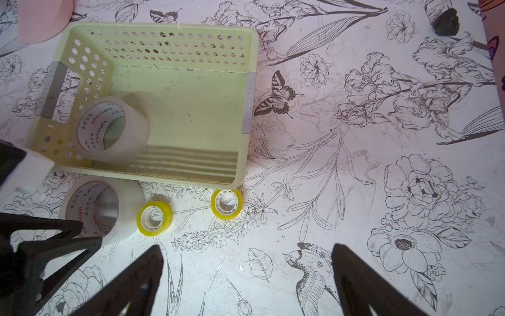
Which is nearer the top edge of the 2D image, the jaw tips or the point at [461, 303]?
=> the jaw tips
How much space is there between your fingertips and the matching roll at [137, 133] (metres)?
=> 0.264 metres
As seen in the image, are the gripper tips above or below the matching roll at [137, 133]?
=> below
